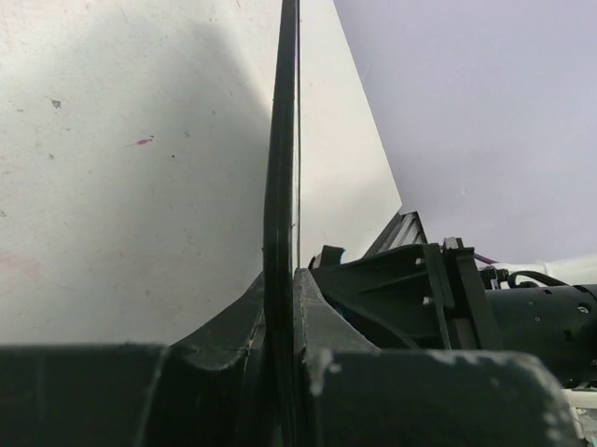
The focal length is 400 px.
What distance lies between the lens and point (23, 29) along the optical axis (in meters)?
0.21

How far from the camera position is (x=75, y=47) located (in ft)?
0.77

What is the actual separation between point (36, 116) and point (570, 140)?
27.73 inches

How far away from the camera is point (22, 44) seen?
209 millimetres

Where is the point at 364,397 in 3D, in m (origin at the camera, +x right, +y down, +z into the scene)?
(0.005, 0.013, 0.031)

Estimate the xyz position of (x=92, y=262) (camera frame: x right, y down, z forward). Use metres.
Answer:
(-0.109, 0.021, 0.214)

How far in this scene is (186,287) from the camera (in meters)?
0.26

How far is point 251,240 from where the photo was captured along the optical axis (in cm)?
33.4

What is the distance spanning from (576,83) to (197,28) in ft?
1.87

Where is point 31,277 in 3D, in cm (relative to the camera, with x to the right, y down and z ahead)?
(-12.4, 2.5, 18.7)

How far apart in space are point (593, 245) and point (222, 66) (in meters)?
0.66

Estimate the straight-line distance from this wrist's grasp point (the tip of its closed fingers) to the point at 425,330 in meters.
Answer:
0.11

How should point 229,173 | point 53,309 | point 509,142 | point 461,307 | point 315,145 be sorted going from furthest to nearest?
point 509,142 > point 315,145 > point 229,173 > point 461,307 > point 53,309

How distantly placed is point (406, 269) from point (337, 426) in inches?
9.07

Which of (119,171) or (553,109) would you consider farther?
(553,109)

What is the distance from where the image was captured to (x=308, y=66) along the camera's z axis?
522 millimetres

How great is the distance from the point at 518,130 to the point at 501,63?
0.11m

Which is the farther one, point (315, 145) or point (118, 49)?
point (315, 145)

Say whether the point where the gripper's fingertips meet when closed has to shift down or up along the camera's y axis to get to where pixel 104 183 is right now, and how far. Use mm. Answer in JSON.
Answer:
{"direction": "up", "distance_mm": 41}

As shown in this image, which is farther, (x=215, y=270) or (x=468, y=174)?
(x=468, y=174)

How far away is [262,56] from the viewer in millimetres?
425

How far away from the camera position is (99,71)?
0.807 ft

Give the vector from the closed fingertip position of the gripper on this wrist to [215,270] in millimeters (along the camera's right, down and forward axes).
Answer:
(-57, 15, 141)

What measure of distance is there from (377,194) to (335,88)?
0.566 feet

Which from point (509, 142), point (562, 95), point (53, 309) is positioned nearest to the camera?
point (53, 309)

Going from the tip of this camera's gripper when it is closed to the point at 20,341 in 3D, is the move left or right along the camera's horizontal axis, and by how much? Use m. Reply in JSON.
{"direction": "left", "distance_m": 0.119}

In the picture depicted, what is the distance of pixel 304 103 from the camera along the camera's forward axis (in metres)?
0.48
